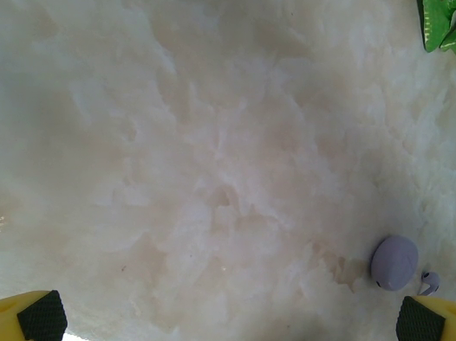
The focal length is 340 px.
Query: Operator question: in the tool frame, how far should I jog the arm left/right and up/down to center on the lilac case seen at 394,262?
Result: right by 137 mm; down by 110 mm
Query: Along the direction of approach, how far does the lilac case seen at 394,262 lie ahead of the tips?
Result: 158 mm
